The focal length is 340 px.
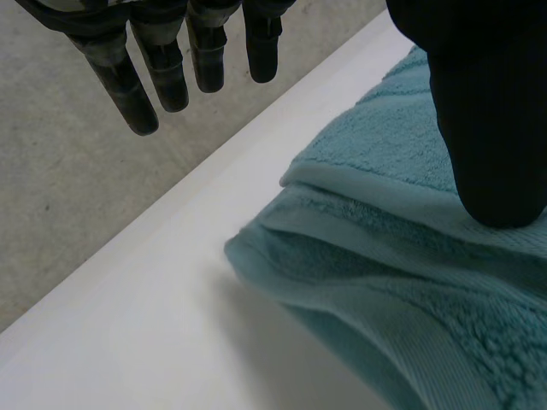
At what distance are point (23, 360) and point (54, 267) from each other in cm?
16.5

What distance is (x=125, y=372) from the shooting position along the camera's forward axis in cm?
31.2

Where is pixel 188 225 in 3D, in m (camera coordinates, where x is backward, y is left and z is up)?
(-0.475, 0.121, -0.024)

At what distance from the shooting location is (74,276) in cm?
52.0

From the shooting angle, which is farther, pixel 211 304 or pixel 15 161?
pixel 15 161

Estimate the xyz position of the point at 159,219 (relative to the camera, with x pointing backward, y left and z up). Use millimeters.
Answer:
(-531, 182, -19)

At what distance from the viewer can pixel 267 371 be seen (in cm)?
26.0

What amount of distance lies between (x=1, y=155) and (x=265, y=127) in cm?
40.7

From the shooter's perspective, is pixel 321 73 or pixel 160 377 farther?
pixel 321 73

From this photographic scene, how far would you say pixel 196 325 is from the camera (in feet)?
1.057

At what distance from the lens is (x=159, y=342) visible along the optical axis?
1.063ft

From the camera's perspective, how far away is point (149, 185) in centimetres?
58.6

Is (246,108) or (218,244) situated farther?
(246,108)

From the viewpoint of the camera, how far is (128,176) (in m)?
0.568

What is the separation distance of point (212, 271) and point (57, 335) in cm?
21.5

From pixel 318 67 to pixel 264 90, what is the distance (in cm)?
14.2

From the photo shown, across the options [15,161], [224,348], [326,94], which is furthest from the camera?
[326,94]

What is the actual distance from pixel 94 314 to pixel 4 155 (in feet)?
0.911

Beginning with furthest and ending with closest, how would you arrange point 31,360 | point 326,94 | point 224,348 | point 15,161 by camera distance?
point 326,94 > point 15,161 > point 31,360 > point 224,348

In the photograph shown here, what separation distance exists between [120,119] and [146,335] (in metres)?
0.372

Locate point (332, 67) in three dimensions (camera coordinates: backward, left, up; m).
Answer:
(-0.690, -0.121, 0.289)

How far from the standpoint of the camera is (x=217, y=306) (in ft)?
1.085

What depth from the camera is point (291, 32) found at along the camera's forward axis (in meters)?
0.696
